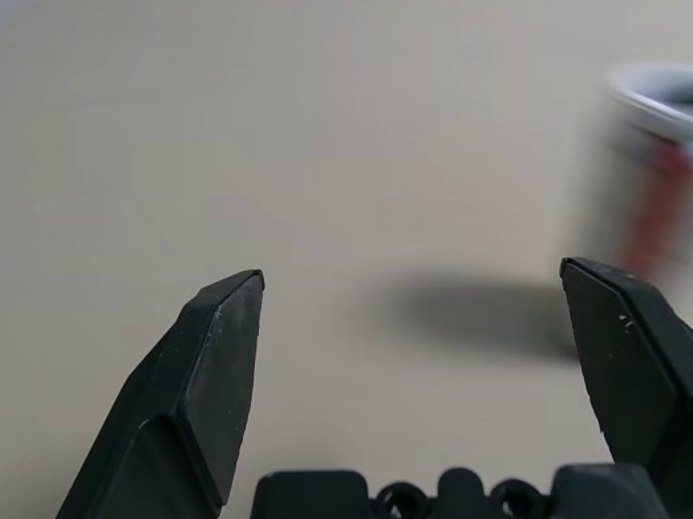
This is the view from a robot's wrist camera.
Measured from the camera, the farther of the surface at x=587, y=454 and the surface at x=165, y=442 is the surface at x=587, y=454.
Between the surface at x=611, y=317 and the surface at x=159, y=510, the distance is 8 cm.
Of the surface at x=656, y=324 and the surface at x=140, y=347, the more distant from the viewpoint is the surface at x=140, y=347.
Between the surface at x=587, y=454 and the surface at x=140, y=347, the distance is 20 cm.
In camera coordinates, the surface at x=611, y=317 has a depth of 9 cm.
The distance between the lens and the surface at x=101, y=501 is 7 cm.
